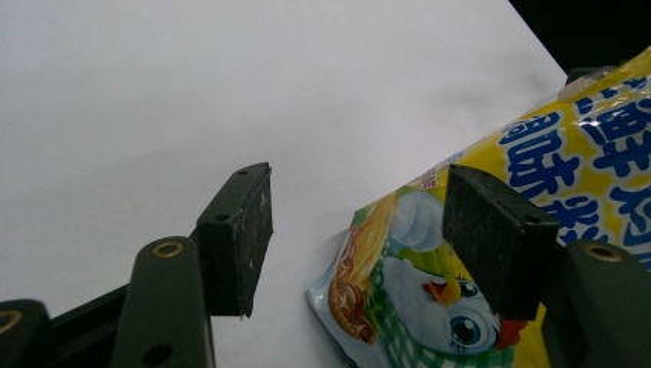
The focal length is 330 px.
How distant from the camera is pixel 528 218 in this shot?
7.0 centimetres

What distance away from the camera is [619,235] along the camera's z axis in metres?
0.098

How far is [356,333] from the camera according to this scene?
151 millimetres

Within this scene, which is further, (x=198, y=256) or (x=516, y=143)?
(x=516, y=143)

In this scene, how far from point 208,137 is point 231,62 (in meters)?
0.065

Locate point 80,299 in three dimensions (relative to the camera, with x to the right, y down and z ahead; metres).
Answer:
(-0.099, 0.047, 0.133)

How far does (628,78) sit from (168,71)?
0.218 m

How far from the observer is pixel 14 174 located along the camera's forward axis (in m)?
0.142

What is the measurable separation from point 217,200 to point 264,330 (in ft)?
0.338

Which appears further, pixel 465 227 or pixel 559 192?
pixel 559 192

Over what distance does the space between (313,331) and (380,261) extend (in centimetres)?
5.9

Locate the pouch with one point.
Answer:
(461, 269)

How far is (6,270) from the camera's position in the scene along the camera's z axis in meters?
0.127

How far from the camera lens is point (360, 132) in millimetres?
255

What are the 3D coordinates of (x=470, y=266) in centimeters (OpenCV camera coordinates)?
(3.8, 2.1, 8.6)

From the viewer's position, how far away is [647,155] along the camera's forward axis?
0.098 meters

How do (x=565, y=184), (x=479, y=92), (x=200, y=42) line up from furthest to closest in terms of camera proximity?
1. (x=479, y=92)
2. (x=200, y=42)
3. (x=565, y=184)

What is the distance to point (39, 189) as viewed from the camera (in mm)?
144
